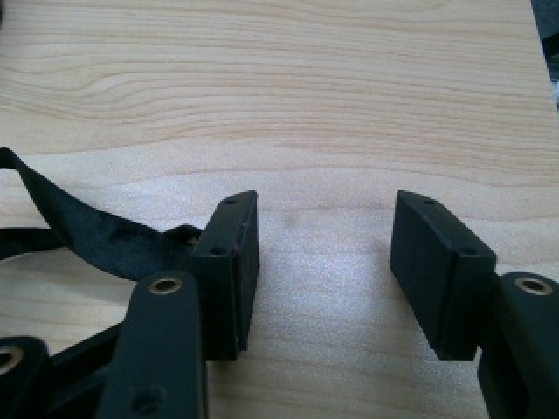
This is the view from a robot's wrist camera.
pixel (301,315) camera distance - 4.1 in.
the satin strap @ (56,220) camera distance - 4.0 in.
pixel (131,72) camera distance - 6.1 in.
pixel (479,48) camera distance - 6.1 in.
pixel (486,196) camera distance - 4.7 in.
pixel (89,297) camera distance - 4.3 in.
